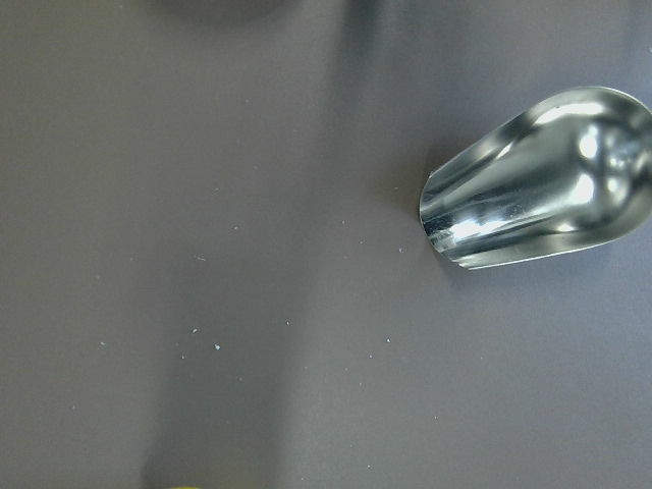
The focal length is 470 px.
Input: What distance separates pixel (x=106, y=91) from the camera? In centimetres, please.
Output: The depth is 32.9 centimetres.
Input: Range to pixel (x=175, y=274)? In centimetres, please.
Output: It's 32.7 centimetres away.
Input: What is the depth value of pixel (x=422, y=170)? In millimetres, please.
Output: Roughly 327 millimetres.
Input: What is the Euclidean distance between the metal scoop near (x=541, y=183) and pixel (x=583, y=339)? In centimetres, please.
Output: 11.3 centimetres
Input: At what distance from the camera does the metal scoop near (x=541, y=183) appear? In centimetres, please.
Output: I'd estimate 30.4 centimetres.
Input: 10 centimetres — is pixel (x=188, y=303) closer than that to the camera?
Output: No
